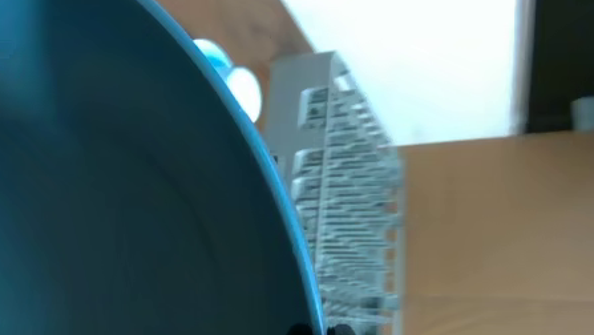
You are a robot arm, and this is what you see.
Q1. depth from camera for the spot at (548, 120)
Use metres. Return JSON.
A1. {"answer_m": 1.100}

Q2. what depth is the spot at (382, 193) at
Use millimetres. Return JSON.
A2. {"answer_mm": 926}

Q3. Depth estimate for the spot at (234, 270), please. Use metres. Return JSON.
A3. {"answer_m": 0.118}

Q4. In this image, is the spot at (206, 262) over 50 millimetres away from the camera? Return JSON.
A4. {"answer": true}

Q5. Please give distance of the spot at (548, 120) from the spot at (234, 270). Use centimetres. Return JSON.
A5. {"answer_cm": 120.0}

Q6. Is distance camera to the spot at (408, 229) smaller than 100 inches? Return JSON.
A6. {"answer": true}

